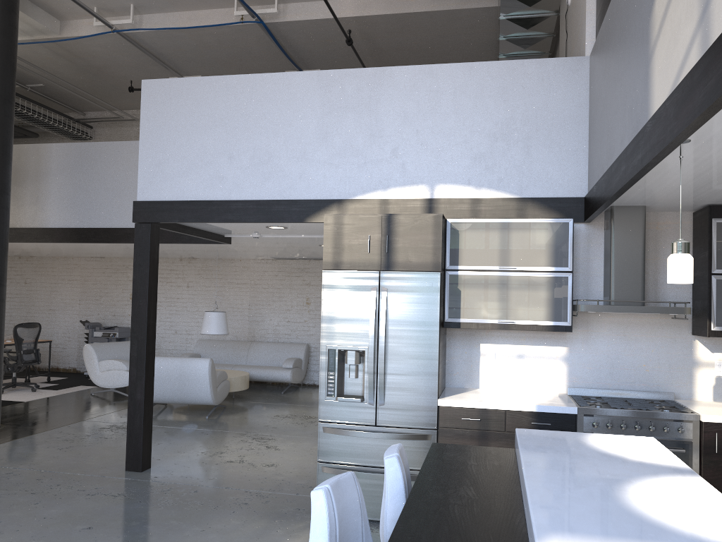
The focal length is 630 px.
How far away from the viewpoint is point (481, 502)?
84.3 inches

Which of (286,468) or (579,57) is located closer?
(579,57)

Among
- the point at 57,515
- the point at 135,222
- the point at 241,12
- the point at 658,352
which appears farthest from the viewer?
the point at 241,12

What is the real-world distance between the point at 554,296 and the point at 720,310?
3.57 feet

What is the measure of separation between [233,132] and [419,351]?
2.58 metres

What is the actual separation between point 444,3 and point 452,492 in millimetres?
6950

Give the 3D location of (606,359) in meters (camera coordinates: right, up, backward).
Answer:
(1.86, -0.60, -4.74)

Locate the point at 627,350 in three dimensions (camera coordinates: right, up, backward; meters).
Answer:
(2.01, -0.53, -4.72)

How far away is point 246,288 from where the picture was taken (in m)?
11.6

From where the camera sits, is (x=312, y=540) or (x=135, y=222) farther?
(x=135, y=222)

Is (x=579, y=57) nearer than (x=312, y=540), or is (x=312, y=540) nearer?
(x=312, y=540)

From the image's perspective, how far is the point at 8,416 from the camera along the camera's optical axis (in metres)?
7.84

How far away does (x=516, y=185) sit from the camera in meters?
4.92

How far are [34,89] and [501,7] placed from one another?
8.40 meters

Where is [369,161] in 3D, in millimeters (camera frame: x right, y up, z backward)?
(73, 982, -5177)

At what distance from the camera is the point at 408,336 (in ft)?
14.3

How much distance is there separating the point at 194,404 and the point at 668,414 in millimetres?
6722

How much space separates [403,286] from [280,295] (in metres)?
7.32

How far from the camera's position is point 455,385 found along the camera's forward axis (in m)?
4.97

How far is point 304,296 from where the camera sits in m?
11.4

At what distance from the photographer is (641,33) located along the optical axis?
10.1 ft

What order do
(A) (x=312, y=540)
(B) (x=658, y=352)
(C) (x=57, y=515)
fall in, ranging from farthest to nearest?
(B) (x=658, y=352) → (C) (x=57, y=515) → (A) (x=312, y=540)

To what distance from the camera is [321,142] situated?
5272 mm
